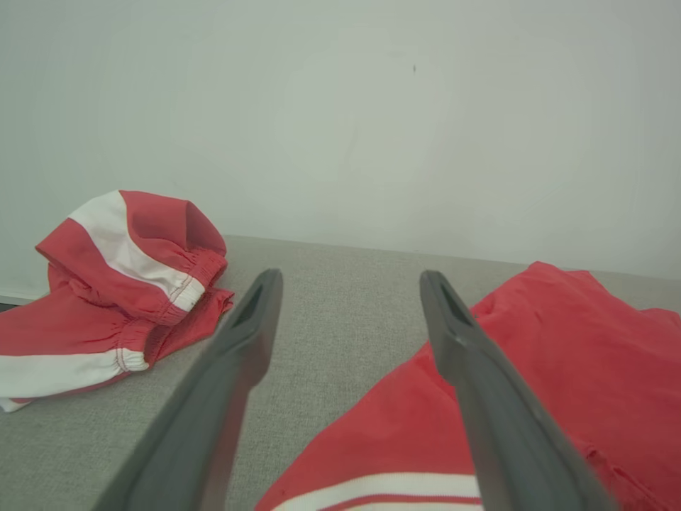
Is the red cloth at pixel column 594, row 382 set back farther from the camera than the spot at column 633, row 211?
no
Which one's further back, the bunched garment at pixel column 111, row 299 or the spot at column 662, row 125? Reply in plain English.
The more distant is the spot at column 662, row 125.
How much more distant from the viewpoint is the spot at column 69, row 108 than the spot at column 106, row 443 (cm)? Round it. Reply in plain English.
38 centimeters.
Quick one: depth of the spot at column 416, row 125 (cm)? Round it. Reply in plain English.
Maybe 59 centimeters.
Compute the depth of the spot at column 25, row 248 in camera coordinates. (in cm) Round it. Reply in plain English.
It's 69 centimeters away.
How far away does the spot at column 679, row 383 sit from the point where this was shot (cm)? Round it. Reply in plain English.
The camera is 24 centimeters from the spot at column 679, row 383.
